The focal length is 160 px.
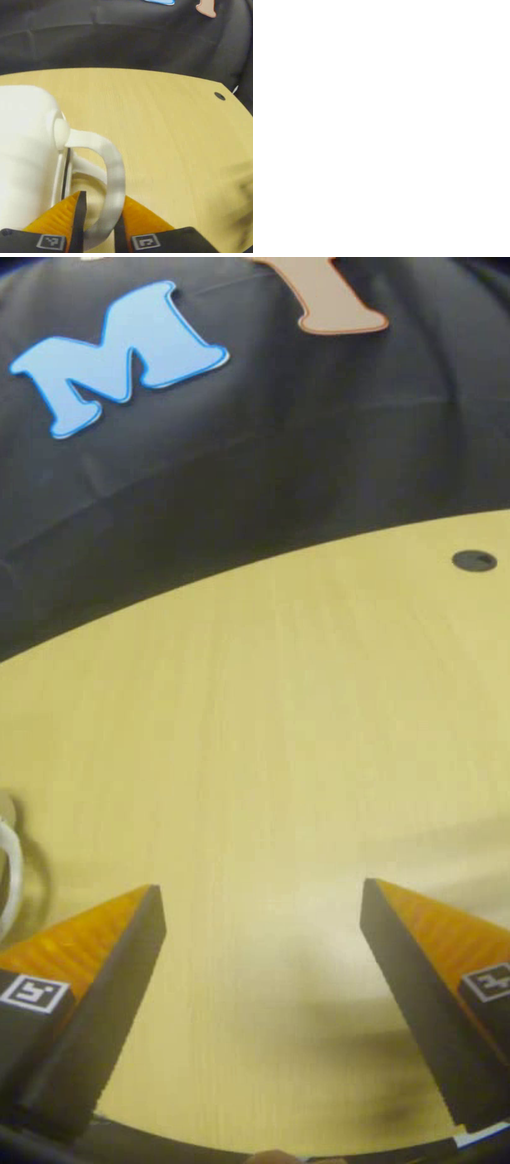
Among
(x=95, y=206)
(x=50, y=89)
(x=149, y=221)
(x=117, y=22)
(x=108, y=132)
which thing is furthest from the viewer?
(x=117, y=22)

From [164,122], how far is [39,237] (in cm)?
38.6

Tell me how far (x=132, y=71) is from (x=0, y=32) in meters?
0.787

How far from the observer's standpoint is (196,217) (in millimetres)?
227

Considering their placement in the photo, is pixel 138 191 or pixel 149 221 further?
pixel 138 191

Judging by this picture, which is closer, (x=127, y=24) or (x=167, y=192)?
(x=167, y=192)

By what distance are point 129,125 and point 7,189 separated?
1.026 ft

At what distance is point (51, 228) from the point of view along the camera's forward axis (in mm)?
78

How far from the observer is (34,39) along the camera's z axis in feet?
1.899

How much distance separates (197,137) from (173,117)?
0.094 m

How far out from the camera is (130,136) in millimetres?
351

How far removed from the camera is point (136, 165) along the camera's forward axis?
11.71 inches

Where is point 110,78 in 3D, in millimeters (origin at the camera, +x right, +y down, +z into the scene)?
(-55, -203, 543)

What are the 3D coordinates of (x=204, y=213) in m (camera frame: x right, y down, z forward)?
(0.168, 0.188, 0.232)

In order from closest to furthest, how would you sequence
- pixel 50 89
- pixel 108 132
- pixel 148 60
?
pixel 108 132
pixel 50 89
pixel 148 60

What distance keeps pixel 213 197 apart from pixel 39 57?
3.161 feet

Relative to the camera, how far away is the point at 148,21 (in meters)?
0.606

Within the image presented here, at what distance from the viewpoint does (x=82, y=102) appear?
42.0 centimetres

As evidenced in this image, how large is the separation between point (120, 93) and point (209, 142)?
310 millimetres

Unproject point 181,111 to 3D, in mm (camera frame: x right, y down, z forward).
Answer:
(169, -55, 452)

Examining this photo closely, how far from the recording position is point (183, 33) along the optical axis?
653 mm

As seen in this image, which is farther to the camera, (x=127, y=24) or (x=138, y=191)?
(x=127, y=24)

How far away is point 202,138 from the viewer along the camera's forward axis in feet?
1.245
